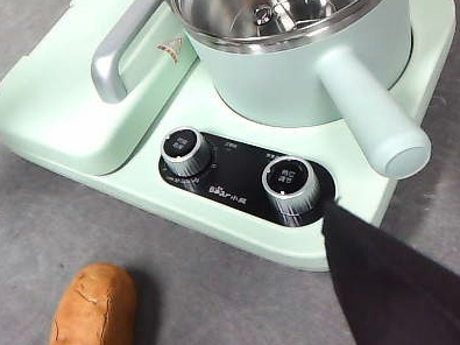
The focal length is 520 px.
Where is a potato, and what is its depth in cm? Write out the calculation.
Location: (91, 319)
Edge pixels: (54, 317), (134, 327)
Span in pixels = sqrt((134 - 54)**2 + (327 - 317)**2) = 81 px
Physical span ~ 5.7 cm
Distance = focal length * physical span / span in pixels = 520 * 5.7 / 81 = 36.6 cm
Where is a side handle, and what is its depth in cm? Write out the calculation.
Location: (379, 128)
Edge pixels: (319, 60), (417, 171)
Span in pixels = sqrt((417 - 319)**2 + (171 - 60)**2) = 148 px
Physical span ~ 8.6 cm
Distance = focal length * physical span / span in pixels = 520 * 8.6 / 148 = 30.2 cm
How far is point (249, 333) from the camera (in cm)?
35.2
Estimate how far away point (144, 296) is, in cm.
40.0
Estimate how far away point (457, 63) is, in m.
0.423
